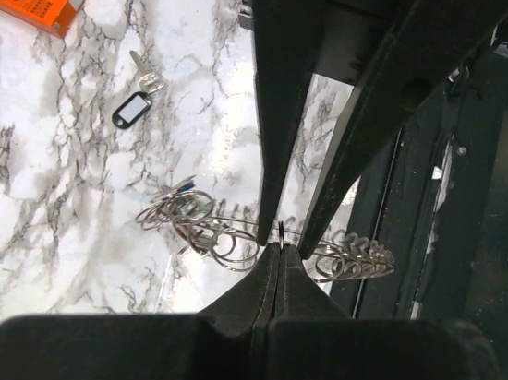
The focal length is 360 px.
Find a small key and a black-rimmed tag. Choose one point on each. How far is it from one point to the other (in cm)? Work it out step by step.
Small key: pixel (151, 82), depth ≈ 40.1 cm
Black-rimmed tag: pixel (139, 104), depth ≈ 39.4 cm
Gap in the image plane ≈ 2.9 cm
Depth gap = 40.1 - 39.4 = 0.7 cm
Distance = √(gap in the image plane² + depth gap²) = √(2.9² + 0.7²) = 3.0 cm
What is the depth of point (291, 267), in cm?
11.4
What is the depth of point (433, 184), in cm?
43.7
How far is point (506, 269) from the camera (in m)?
0.439
